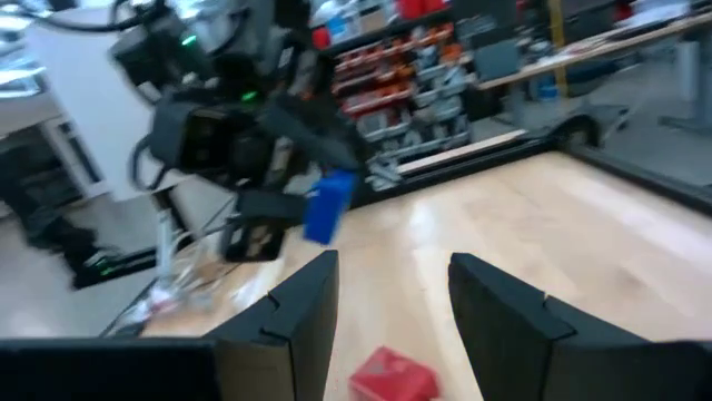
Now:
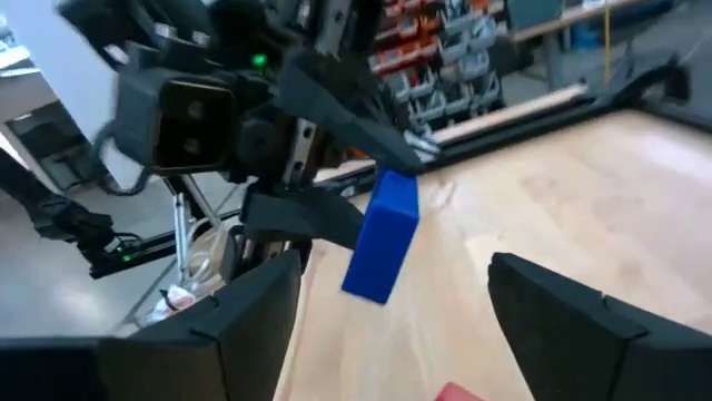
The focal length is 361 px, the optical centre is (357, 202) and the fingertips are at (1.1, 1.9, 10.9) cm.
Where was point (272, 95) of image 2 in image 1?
[259, 121]
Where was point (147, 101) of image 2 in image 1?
[176, 123]
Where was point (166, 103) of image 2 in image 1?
[189, 124]
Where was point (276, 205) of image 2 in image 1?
[262, 197]
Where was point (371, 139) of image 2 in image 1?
[325, 150]
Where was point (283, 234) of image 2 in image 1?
[265, 219]
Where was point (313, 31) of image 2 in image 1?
[289, 79]
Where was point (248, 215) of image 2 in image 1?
[242, 207]
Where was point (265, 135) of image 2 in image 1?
[254, 148]
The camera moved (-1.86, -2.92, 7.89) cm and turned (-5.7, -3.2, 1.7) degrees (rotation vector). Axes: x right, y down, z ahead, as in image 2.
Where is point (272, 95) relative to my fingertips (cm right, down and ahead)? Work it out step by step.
In image 1: (259, 121)
Lens distortion: small
Without the rotation = (259, 121) rotated by (5.7, 3.2, -1.7) degrees = (275, 86)
Shift in y = 86 - 95 = -9 px, too small to triangulate
Estimated depth ~ 19.1 cm
Right of the camera = (x - centre x) * depth / focal length = (272 - 357) * 19.1 / 361 = -4.5 cm
Down from the camera = (y - centre y) * depth / focal length = (95 - 202) * 19.1 / 361 = -5.7 cm
From the fingertips = (right, down, depth) - fingertips = (-4.5, -5.7, 19.1) - (1.1, 1.9, 10.9) = (-5.6, -7.6, 8.2) cm
Between the fingers? no
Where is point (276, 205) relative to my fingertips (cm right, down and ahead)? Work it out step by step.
In image 1: (262, 197)
Lens distortion: small
Without the rotation = (262, 197) rotated by (5.7, 3.2, -1.7) degrees = (282, 164)
Shift in y = 164 - 205 = -41 px
Pixels from centre = 164 - 202 = -38 px
Depth = (focal length * move down - pixels from centre * move ahead) / shift = (361 * (-2.92) - (-38) * 7.89) / (-41) = (-1054.12 - (-299.82)) / (-41) = -754.3 / (-41) = 18.4 cm
Right of the camera = (x - centre x) * depth / focal length = (276 - 357) * 18.4 / 361 = -4.1 cm
Down from the camera = (y - centre y) * depth / focal length = (205 - 202) * 18.4 / 361 = 0.2 cm
From the fingertips = (right, down, depth) - fingertips = (-4.1, 0.2, 18.4) - (1.1, 1.9, 10.9) = (-5.2, -1.7, 7.5) cm
Between the fingers? no
